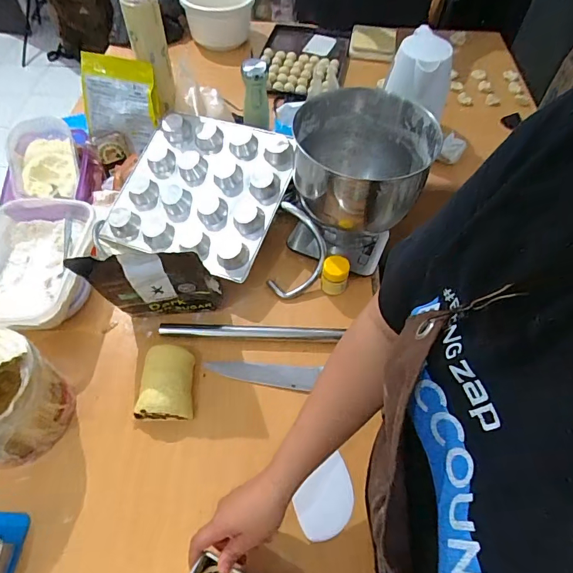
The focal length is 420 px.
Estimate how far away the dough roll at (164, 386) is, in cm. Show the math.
Edge pixels: (164, 344), (164, 419)
Actual span ≈ 11.4 cm
Span in pixels = 419 - 344 = 75 px
Distance from the camera = focal length * actual span / span in pixels = 420 * 11.4 / 75 = 63.8 cm
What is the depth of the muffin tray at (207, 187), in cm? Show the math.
Edge pixels: (130, 174), (275, 215)
Actual span ≈ 28.0 cm
Span in pixels = sqrt((275 - 130)^2 + (215 - 174)^2) = 151 px
Distance from the camera = focal length * actual span / span in pixels = 420 * 28.0 / 151 = 77.9 cm
